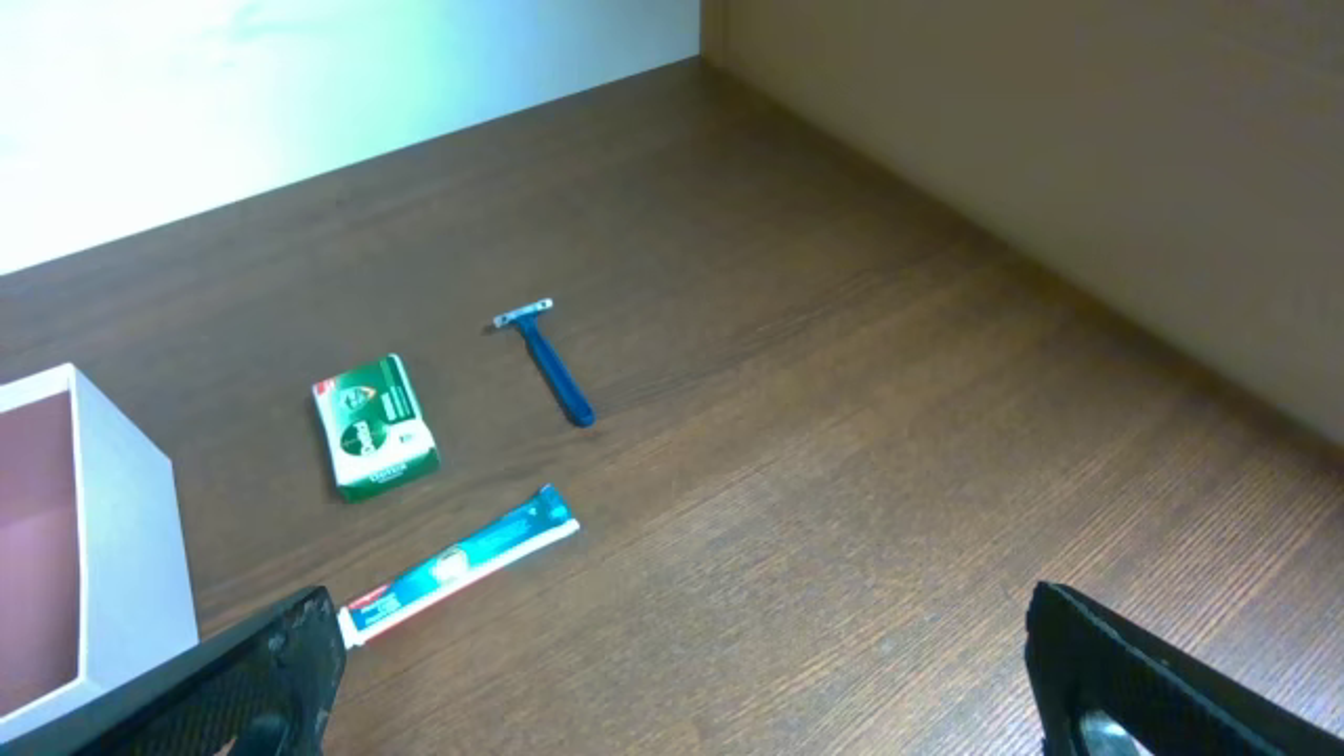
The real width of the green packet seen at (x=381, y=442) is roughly 5.6 centimeters.
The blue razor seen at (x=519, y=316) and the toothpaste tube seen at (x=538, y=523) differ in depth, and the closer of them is the toothpaste tube.
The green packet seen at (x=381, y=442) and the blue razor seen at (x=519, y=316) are 14.2 centimeters apart.
